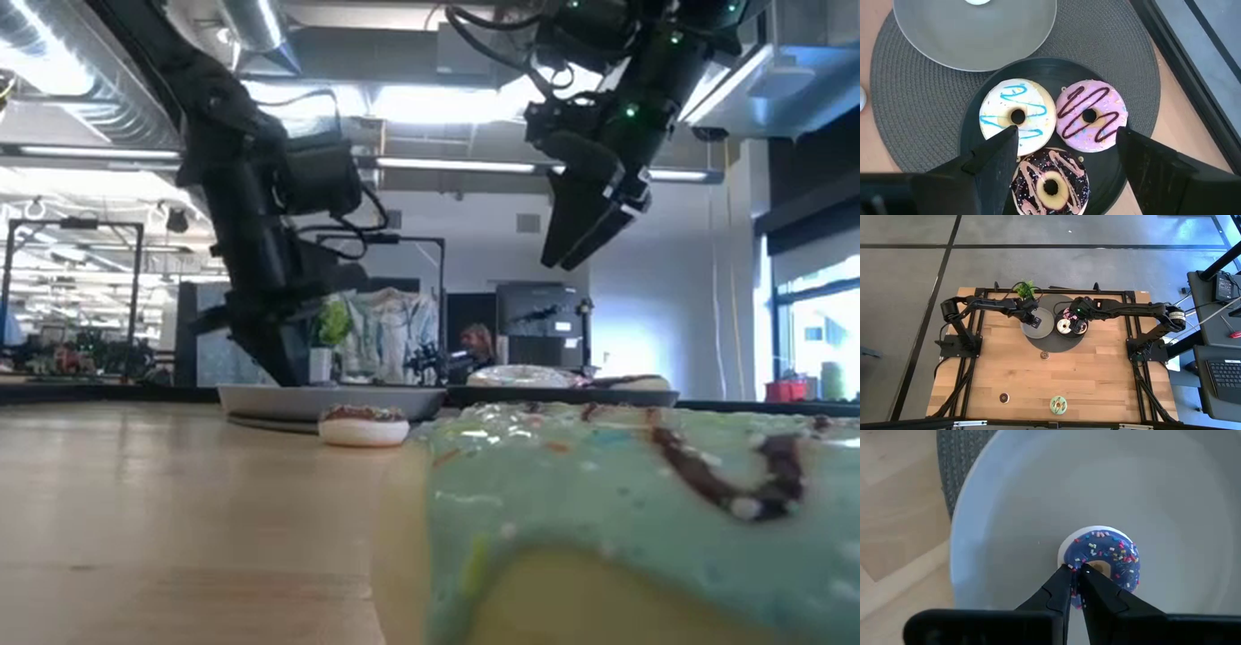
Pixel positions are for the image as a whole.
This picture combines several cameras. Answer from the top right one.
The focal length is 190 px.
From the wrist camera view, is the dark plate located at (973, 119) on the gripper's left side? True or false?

True

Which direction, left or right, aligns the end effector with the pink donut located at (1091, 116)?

For alignment with the pink donut located at (1091, 116), the direction of travel is right.

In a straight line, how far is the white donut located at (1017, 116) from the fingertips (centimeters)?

From the end effector fingertips to the white donut located at (1017, 116) it is 11cm.

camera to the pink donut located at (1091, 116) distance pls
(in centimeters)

In camera coordinates, the pink donut located at (1091, 116) has a depth of 22cm.

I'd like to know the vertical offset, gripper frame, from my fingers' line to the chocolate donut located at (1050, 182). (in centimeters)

Seen from the wrist camera, the chocolate donut located at (1050, 182) sits off the gripper axis vertically, at 9cm down.

